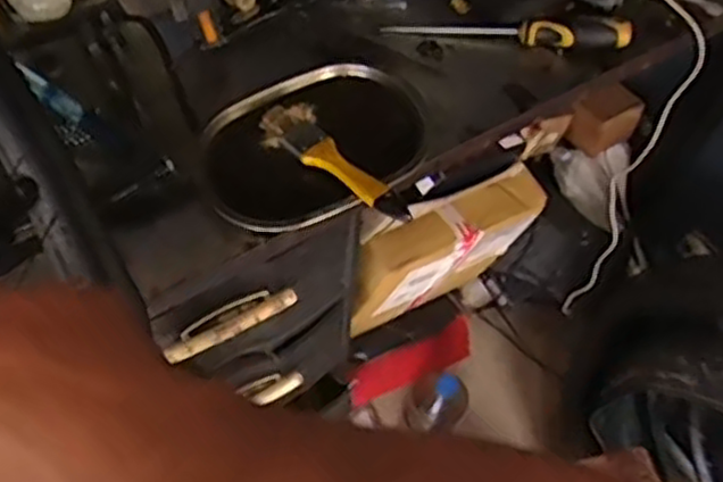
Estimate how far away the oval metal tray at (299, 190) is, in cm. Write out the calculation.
Edge pixels: (207, 190), (415, 100)
Physical span across the view ≈ 20.9 cm
Apparent span = √((415 − 207)² + (190 − 100)²) = 227 px
Focal length ≈ 810 px
Depth = focal length × physical span ÷ apparent span = 810 × 20.9 ÷ 227 = 74.6 cm
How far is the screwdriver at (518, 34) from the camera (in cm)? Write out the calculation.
Edge pixels: (381, 34), (633, 27)
Physical span across the view ≈ 25.0 cm
Apparent span = √((633 − 381)² + (34 − 27)²) = 252 px
Depth = focal length × physical span ÷ apparent span = 810 × 25.0 ÷ 252 = 80.4 cm
